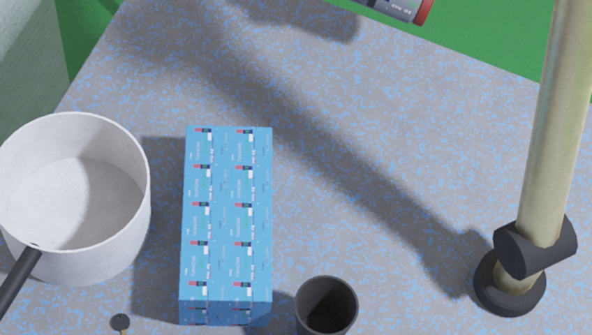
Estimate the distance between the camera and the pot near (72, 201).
~4.9 ft
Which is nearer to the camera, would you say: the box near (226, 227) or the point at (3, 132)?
the box near (226, 227)
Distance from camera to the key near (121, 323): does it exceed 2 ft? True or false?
true
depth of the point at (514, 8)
~8.7 ft
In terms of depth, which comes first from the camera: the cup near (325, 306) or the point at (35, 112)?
the cup near (325, 306)
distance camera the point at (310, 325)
~4.7 ft
